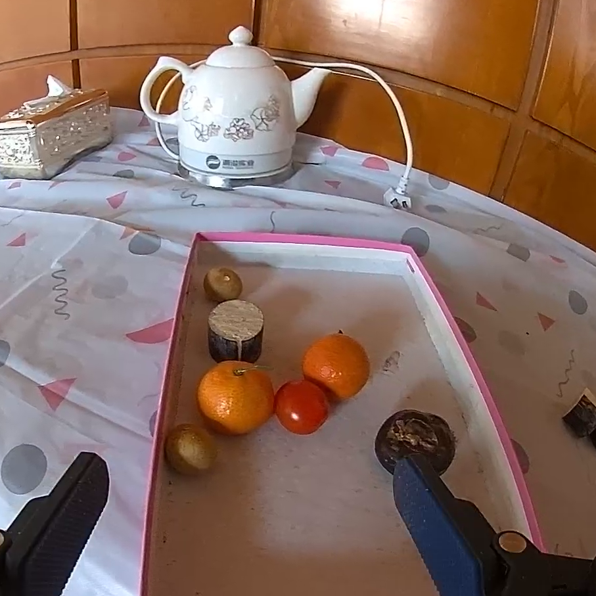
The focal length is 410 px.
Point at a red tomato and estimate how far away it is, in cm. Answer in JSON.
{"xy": [302, 407], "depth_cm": 21.0}
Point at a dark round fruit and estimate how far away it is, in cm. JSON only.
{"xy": [408, 433], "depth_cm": 19.9}
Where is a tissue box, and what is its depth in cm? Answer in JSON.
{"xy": [35, 139], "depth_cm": 44.0}
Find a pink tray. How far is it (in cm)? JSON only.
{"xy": [280, 560], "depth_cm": 17.1}
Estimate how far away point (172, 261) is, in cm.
34.1
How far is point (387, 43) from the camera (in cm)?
39.9
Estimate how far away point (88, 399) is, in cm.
23.3
